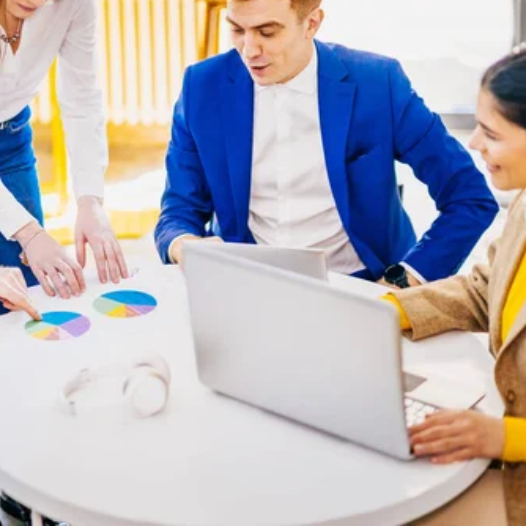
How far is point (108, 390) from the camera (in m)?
1.752
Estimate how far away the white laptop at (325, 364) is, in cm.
160.2
